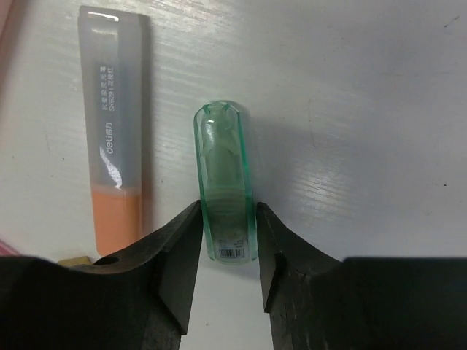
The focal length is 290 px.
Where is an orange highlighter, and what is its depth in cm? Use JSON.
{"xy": [111, 36], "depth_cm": 11.1}
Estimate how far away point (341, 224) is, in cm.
15.1
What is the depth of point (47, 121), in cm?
13.4
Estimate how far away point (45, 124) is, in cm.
13.5
